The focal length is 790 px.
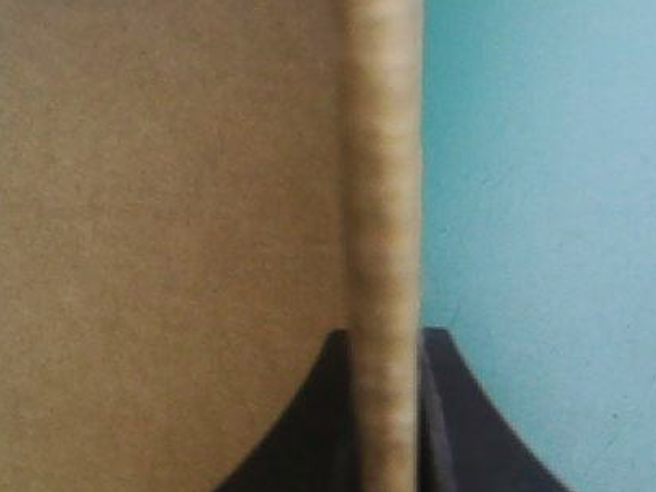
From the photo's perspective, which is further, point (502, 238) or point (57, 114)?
point (502, 238)

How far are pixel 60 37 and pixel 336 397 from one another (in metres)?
0.10

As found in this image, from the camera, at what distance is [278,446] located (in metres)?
0.09

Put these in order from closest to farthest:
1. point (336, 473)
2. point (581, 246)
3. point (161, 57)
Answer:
1. point (336, 473)
2. point (161, 57)
3. point (581, 246)

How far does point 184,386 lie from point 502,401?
0.21 metres

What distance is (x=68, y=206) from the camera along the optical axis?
0.554 feet

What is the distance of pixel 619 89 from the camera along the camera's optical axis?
15.47 inches

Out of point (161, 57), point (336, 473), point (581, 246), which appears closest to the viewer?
point (336, 473)

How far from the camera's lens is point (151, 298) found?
0.17 m

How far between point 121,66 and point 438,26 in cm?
29.9

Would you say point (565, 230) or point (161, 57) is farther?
point (565, 230)

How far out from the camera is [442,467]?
0.276 ft

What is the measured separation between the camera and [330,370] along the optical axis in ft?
0.34

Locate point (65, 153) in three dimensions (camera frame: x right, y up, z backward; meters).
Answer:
(-0.054, 0.019, -0.166)

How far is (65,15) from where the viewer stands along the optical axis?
0.521 feet

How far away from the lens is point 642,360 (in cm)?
34.7

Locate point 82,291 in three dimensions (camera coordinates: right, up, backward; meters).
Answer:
(-0.051, -0.009, -0.173)

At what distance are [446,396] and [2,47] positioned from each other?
0.12 metres

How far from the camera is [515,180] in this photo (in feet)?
1.27

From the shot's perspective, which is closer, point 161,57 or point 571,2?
point 161,57

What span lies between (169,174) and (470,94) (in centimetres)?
27.6

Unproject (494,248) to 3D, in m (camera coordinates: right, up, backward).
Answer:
(0.080, -0.001, -0.378)

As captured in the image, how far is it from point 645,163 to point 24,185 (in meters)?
0.30
